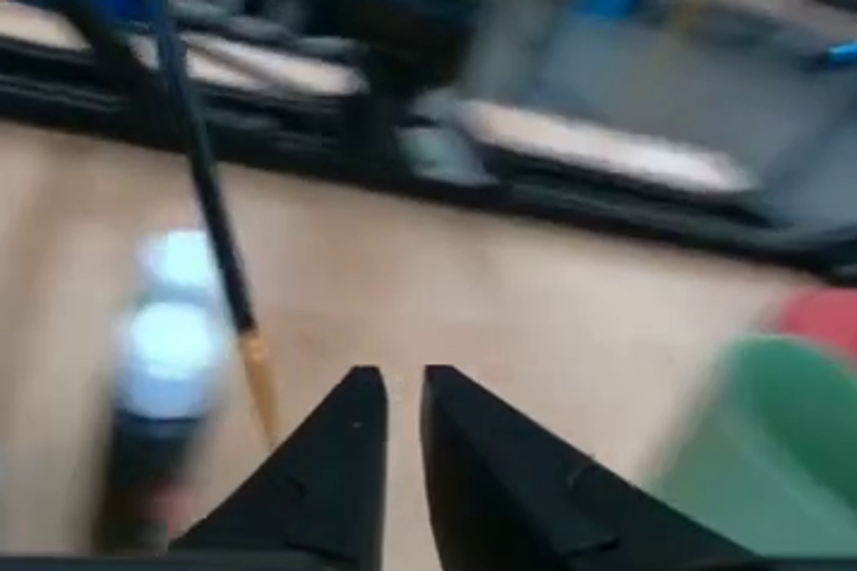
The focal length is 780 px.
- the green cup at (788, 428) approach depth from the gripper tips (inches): 4.9
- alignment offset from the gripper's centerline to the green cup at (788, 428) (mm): 141 right and 84 down
